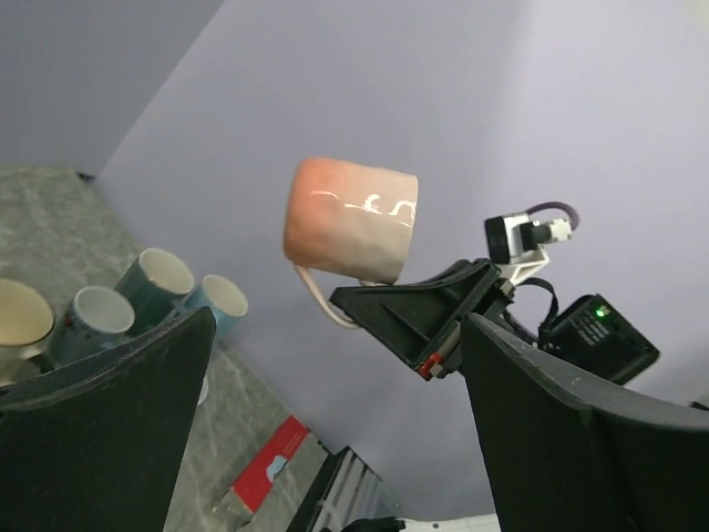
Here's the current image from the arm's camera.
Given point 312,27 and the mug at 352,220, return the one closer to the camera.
the mug at 352,220
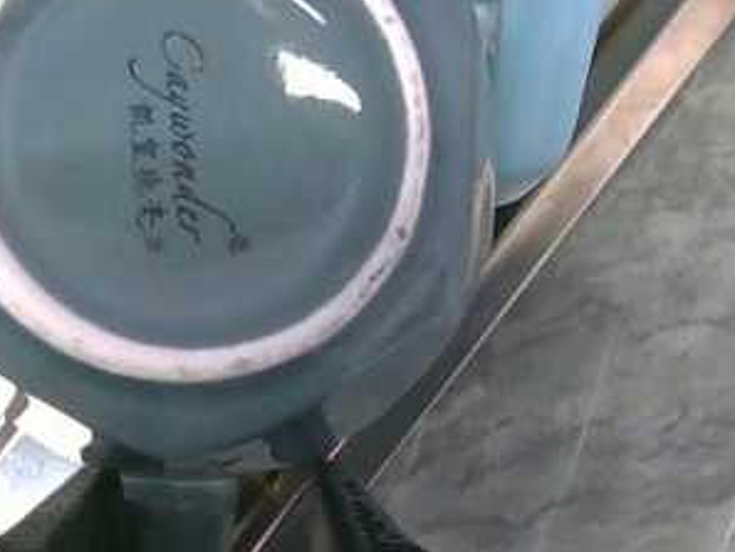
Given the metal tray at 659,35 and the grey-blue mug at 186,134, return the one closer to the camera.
the grey-blue mug
